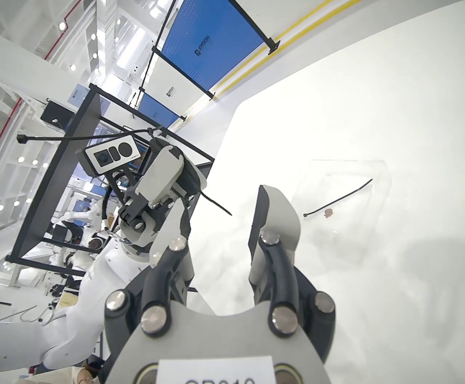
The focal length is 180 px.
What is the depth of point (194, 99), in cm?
348.4
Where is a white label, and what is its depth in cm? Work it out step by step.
Pixel: (241, 370)
Opposite edges: (158, 370), (273, 370)
Span in pixels = 273 - 158 = 115 px
True span: about 3.3 cm
Distance from the camera = focal length * true span / span in pixels = 180 * 3.3 / 115 = 5.2 cm
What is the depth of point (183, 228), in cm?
10.0
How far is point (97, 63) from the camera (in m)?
3.921
